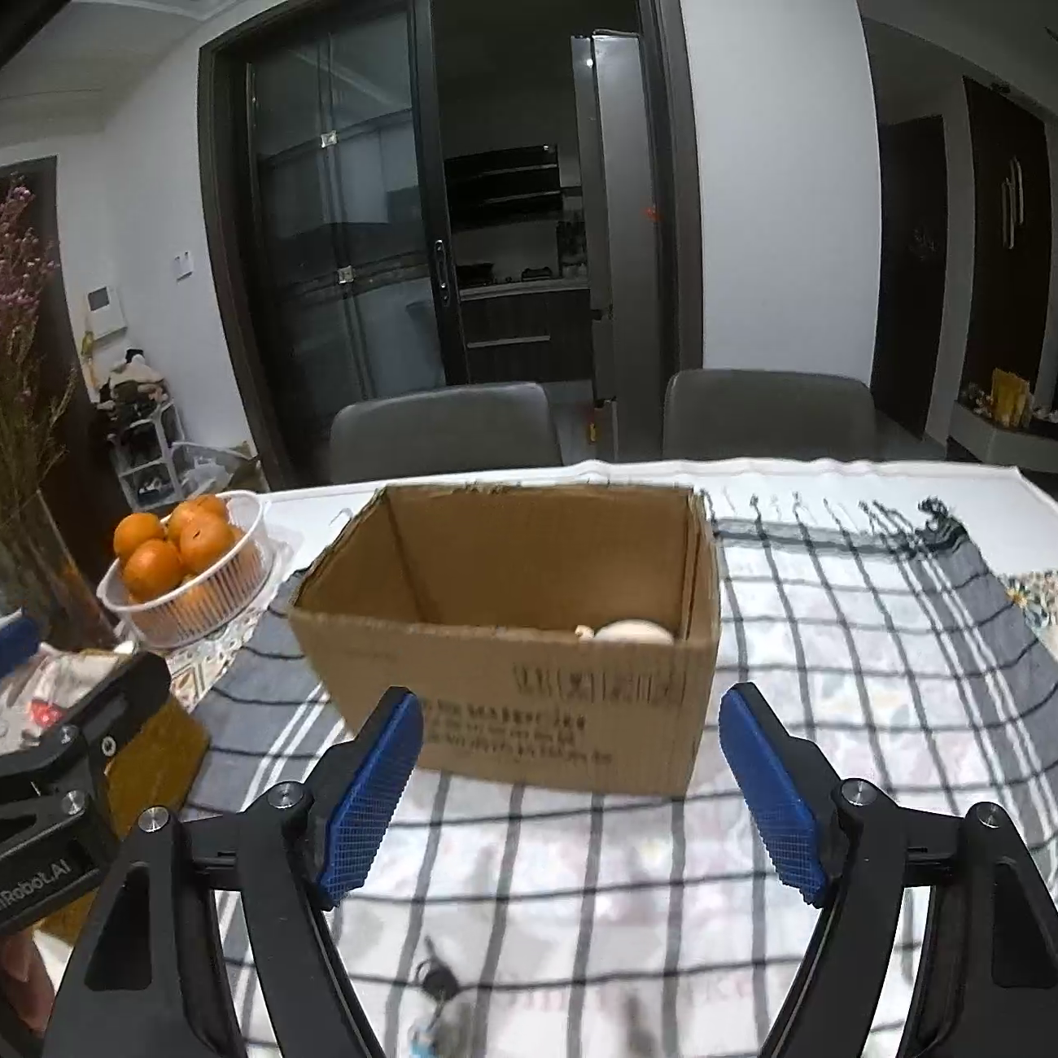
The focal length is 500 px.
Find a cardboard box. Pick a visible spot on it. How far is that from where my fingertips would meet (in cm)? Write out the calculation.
Where the fingertips would meet: pixel (572, 698), depth ≈ 12.9 cm
Cardboard box: pixel (455, 592), depth ≈ 40.8 cm
Ahead = object depth - fingertip depth = 40.8 - 12.9 = 27.9 cm
Right of the fingertips ≈ -9.5 cm
Down from the fingertips ≈ -1.0 cm
Straight-line distance = sqrt(ahead^2 + right^2 + down^2) = sqrt(27.9^2 + (-9.5)^2 + (-1.0)^2) = 29.5 cm
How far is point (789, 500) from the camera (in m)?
0.590
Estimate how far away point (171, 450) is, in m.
1.365
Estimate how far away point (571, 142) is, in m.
2.433
